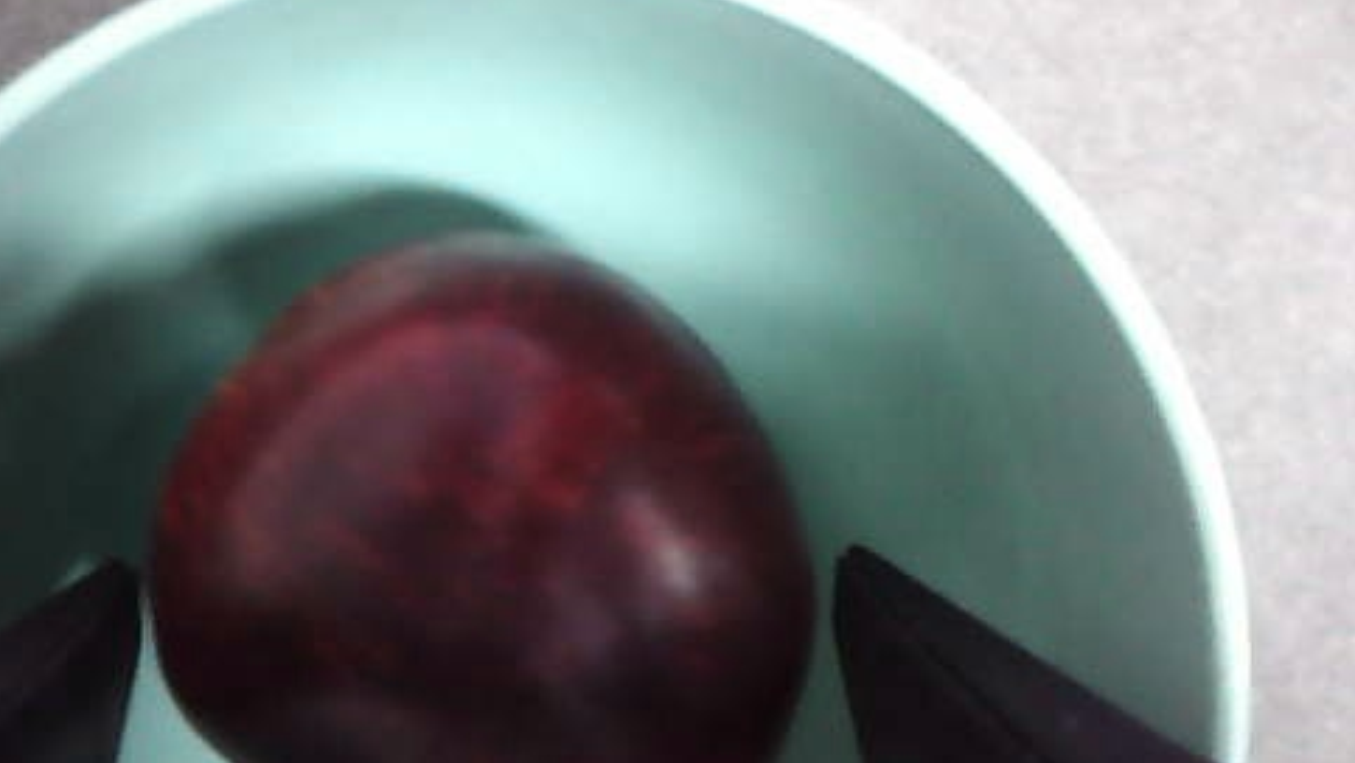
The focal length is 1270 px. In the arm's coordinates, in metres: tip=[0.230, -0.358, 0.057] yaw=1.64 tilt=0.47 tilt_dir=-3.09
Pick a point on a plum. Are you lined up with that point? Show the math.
Plum: pixel (486, 579)
Where the gripper would land: (502, 591)
Error right in the picture ≈ -0.002 m
Error up in the picture ≈ 0.004 m
Picture right, in the arm's axes = (cos(yaw), sin(yaw)) = (cos(1.64), sin(1.64)) = (-0.069, 0.998)
Picture up, in the arm's axes = (-sin(yaw), cos(yaw)) = (-0.998, -0.069)
Move = error right · picture right + error up · picture up = -0.002 · (-0.069, 0.998) + 0.004 · (-0.998, -0.069) = (-0.004, -0.002) m
New position = tip + move = (0.230, -0.358) + (-0.004, -0.002) = (0.226, -0.360) m
Length of the move = √((-0.004)² + (-0.002)²) = 0.004 m
Lined up (within 0.02 m)? 0.004 < 0.02, so yes
